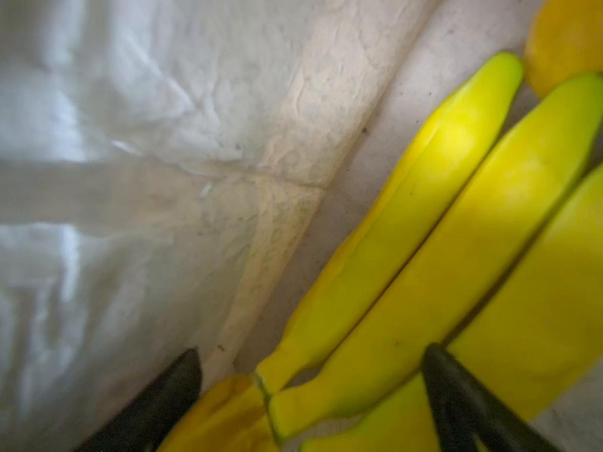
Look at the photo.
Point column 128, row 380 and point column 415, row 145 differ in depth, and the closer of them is point column 128, row 380.
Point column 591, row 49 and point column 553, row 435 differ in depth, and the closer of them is point column 591, row 49.
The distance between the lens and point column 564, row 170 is 3 inches.
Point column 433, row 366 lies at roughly 3 inches from the camera.
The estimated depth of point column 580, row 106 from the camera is 3 inches.
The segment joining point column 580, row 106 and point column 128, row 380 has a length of 6 inches.
